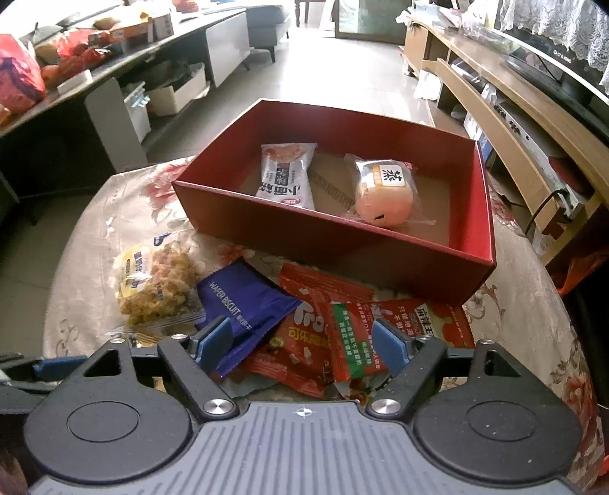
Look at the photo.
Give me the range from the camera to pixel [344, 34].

Around 1.910 m.

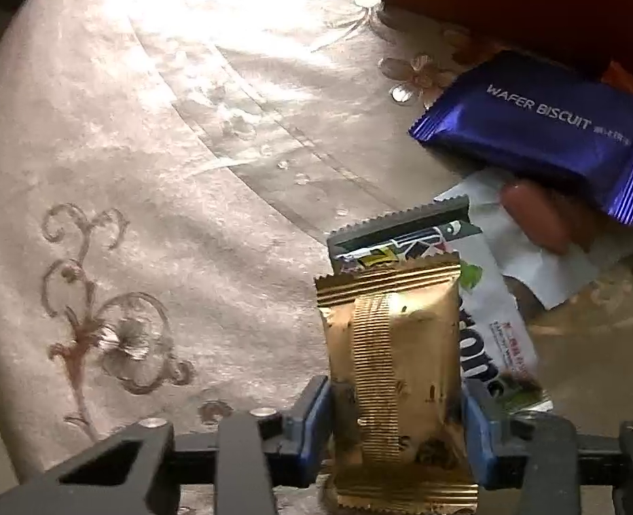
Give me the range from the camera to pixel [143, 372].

Around 0.166 m.

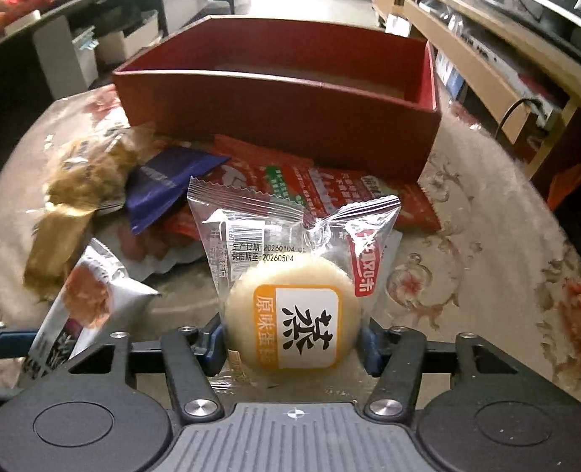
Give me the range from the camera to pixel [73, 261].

Around 0.170 m.

